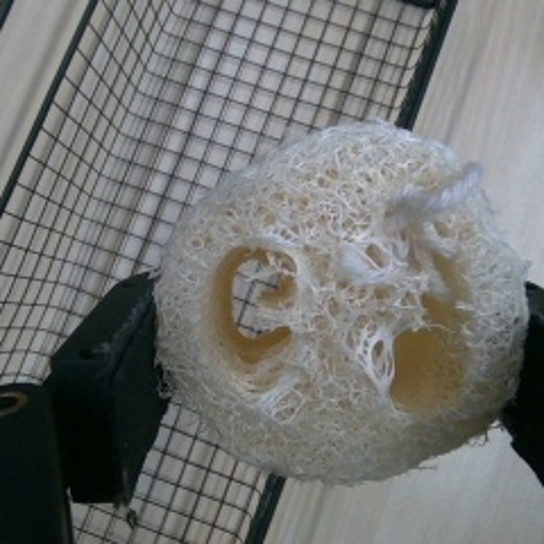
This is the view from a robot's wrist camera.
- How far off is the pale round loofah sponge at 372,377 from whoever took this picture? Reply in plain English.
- The pale round loofah sponge at 372,377 is at a depth of 78 mm.
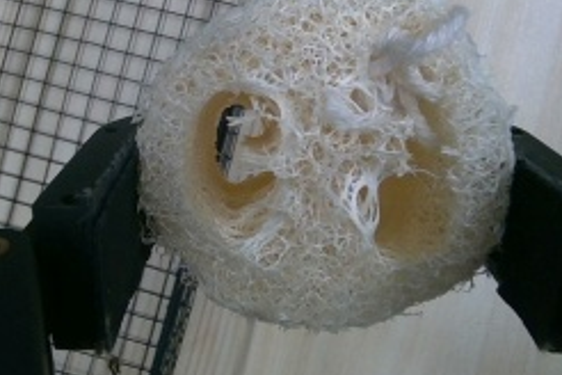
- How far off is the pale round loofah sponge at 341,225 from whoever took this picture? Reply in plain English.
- The pale round loofah sponge at 341,225 is at a depth of 79 mm.
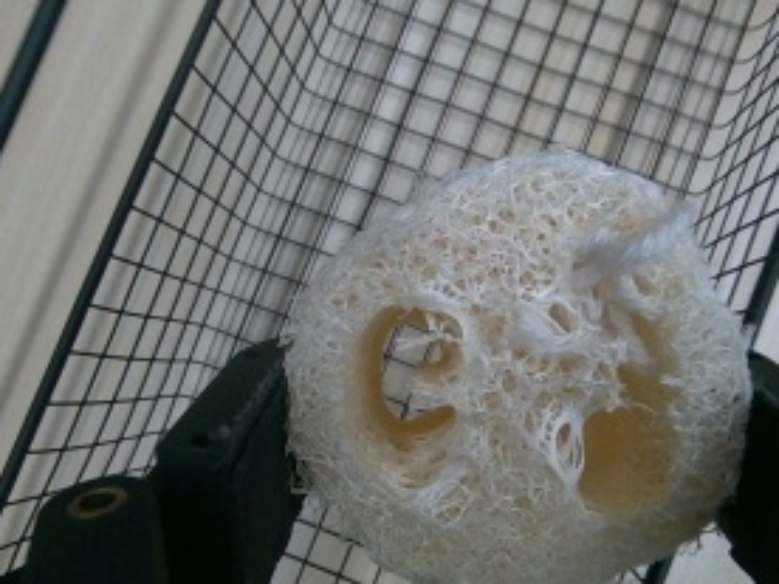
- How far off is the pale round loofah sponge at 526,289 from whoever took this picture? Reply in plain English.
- The pale round loofah sponge at 526,289 is at a depth of 78 mm.
